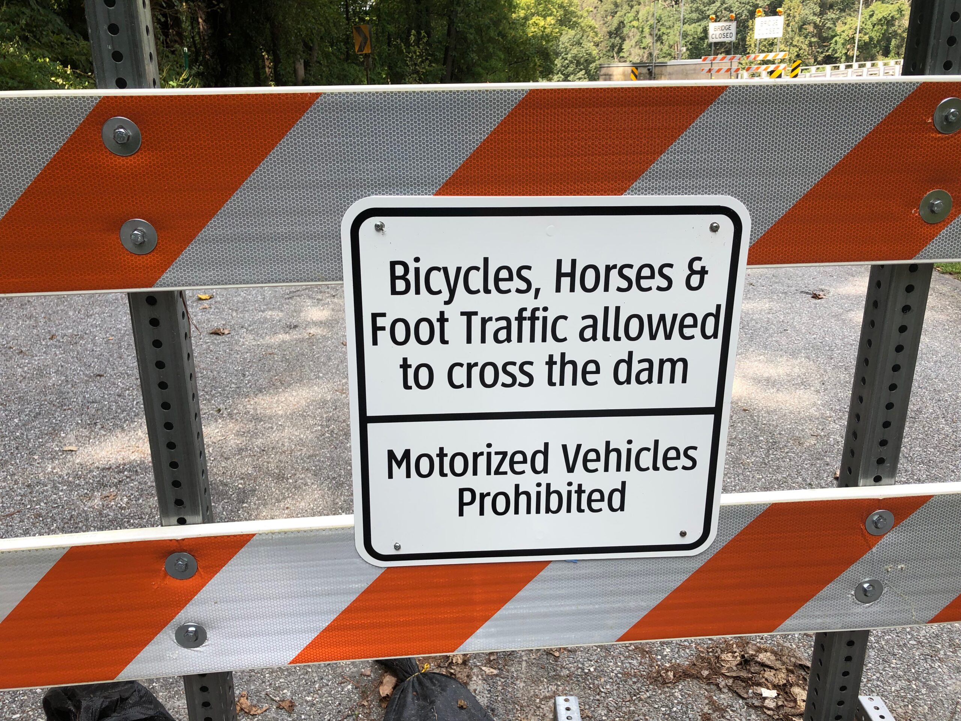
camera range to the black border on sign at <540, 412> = 4 feet
